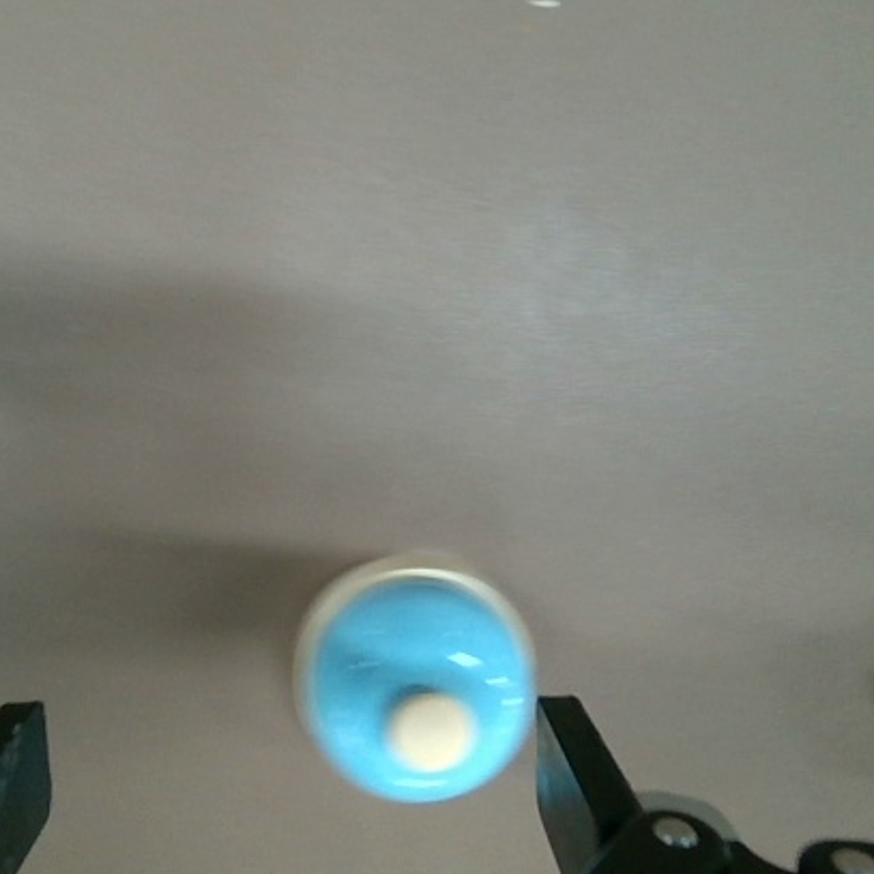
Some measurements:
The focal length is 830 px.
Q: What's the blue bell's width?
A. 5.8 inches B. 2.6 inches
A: B
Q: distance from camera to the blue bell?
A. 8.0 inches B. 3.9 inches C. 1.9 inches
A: A
